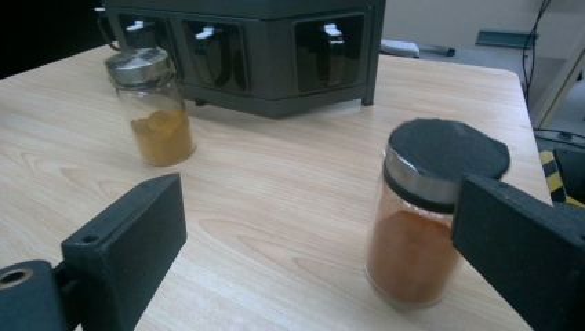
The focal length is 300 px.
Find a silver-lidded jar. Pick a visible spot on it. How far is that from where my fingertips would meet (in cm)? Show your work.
Where the fingertips would meet: at (315, 183), depth ≈ 11.2 cm
Silver-lidded jar: at (439, 151), depth ≈ 16.0 cm
Forward = object depth - fingertip depth = 16.0 - 11.2 = 4.8 cm
Right of the fingertips ≈ 7.0 cm
Down from the fingertips ≈ -1.4 cm
Distance = √(forward² + right² + down²) = √(4.8² + 7.0² + (-1.4)²) = 8.6 cm
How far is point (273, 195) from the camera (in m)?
0.31
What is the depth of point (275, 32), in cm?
34.5
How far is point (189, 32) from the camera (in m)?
0.39
